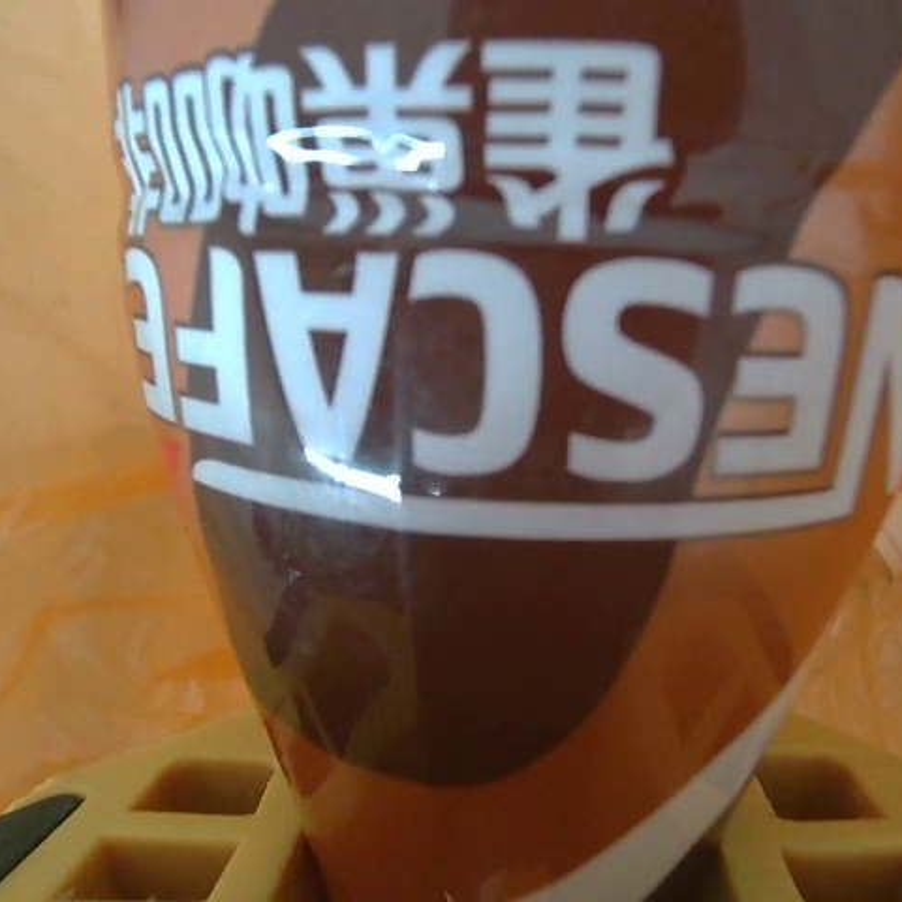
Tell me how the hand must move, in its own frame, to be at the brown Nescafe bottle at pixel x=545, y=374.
Right by 0.1 inches; up by 2.2 inches; back by 1.0 inches
